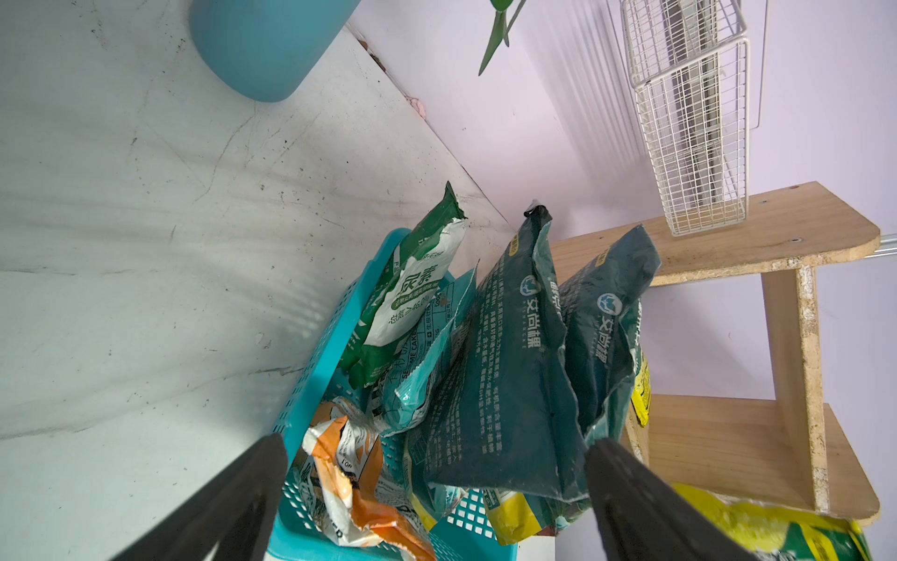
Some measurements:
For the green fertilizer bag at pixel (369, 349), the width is 51 mm.
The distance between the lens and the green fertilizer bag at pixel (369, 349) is 283 mm.
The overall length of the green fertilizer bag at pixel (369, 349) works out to 207 mm.
